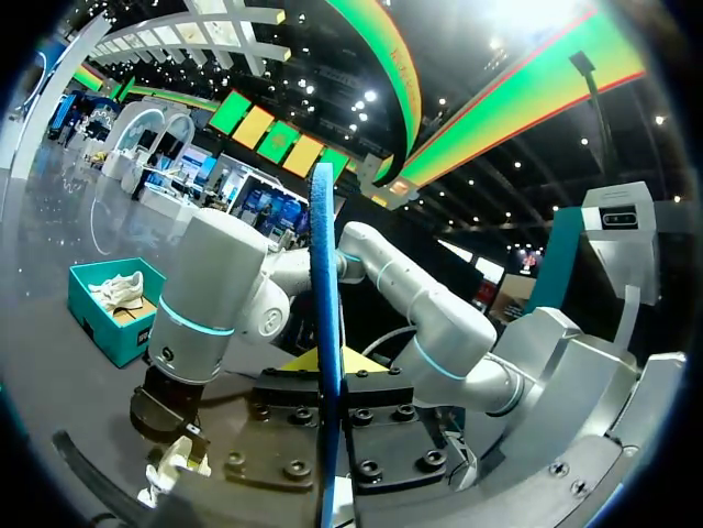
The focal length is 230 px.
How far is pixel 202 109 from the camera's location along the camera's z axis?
243.39 inches

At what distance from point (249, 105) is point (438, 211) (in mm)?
7771

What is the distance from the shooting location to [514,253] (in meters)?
6.763

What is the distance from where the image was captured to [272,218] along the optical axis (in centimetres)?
723.4

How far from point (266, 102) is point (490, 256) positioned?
9.925m

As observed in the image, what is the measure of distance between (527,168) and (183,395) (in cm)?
726.4

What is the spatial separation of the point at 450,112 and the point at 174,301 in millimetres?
6505

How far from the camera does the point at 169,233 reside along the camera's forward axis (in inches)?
132.78

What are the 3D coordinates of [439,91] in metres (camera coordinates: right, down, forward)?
(2.359, -4.099, 4.126)

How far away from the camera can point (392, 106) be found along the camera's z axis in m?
4.360

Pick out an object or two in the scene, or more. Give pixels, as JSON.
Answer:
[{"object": "insole", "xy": [325, 330]}]

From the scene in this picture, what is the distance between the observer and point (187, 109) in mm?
4142

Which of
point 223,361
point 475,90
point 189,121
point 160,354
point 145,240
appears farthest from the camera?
point 189,121

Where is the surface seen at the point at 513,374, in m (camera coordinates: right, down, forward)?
(0.336, 0.220, 0.323)

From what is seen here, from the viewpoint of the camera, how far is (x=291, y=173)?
733.9 centimetres

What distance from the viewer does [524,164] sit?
4395 millimetres

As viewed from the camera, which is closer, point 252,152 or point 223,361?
point 223,361

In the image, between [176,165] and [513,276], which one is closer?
[176,165]
